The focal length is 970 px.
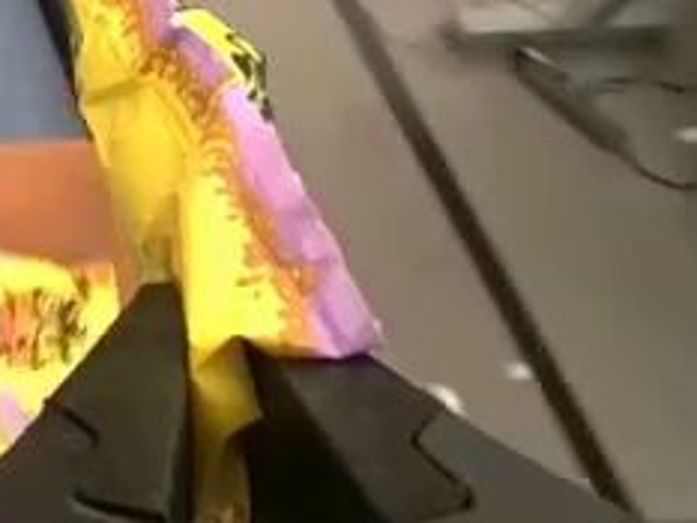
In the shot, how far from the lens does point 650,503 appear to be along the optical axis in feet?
5.880

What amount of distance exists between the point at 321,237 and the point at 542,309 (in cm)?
179.4

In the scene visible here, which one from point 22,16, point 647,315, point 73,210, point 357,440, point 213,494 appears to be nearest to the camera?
point 357,440

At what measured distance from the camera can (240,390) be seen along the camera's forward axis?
0.305 feet

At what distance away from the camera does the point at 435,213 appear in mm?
1812

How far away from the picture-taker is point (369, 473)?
7.0 centimetres

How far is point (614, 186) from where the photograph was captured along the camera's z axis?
212.5 centimetres

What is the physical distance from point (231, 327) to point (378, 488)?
0.027 metres

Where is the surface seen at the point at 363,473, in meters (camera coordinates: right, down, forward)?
(0.001, 0.014, 0.070)

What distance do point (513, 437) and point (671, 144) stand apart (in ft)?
3.025

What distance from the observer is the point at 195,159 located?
0.323 feet

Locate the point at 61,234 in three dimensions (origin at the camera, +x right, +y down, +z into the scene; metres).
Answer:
(-0.118, -0.010, 0.388)

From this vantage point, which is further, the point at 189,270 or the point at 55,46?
the point at 55,46

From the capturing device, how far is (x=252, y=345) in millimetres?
91

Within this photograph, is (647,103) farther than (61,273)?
Yes

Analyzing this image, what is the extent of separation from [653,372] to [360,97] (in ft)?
2.355

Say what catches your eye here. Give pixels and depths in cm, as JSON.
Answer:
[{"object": "yellow packet", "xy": [186, 186], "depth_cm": 9.8}]

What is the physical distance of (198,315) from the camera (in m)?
0.091
